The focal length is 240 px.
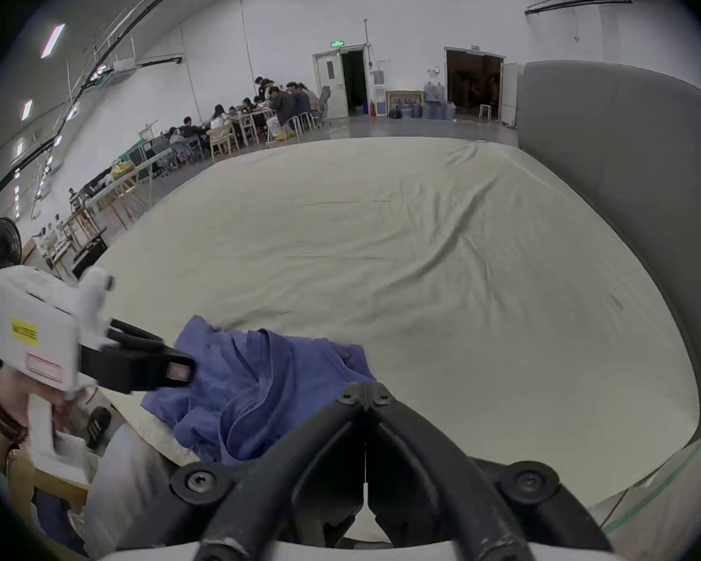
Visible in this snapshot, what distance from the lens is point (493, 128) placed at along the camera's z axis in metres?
4.17

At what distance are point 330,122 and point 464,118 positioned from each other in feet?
12.07

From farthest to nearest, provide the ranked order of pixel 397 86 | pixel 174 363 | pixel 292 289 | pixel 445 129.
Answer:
pixel 397 86, pixel 445 129, pixel 292 289, pixel 174 363

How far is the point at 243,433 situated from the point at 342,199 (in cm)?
57.1

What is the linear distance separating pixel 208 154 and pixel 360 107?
4.53 meters

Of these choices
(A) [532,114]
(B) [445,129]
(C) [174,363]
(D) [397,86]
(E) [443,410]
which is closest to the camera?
(E) [443,410]

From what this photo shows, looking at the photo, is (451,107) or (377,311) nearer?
(377,311)

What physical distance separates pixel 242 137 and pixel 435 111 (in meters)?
4.71

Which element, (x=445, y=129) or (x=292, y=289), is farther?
(x=445, y=129)

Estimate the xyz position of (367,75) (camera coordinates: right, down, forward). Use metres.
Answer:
(0.371, -5.436, 4.785)

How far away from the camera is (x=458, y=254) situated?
39.9 centimetres

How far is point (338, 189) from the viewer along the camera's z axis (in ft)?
2.16

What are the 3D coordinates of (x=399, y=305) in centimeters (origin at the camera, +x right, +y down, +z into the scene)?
(7.0, 3.7, 33.8)

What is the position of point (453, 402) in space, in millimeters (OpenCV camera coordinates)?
(115, 137, 228)

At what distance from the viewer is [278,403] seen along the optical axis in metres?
0.19

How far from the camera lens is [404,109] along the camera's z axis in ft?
15.95

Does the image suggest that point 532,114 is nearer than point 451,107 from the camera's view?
Yes

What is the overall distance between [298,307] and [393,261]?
0.588 feet

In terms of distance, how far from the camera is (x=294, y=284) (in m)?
0.40

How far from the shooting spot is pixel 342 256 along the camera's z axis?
436 millimetres

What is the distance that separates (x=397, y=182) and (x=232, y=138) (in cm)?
563.8

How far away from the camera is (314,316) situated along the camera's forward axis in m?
0.34

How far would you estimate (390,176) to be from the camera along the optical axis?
2.264 feet
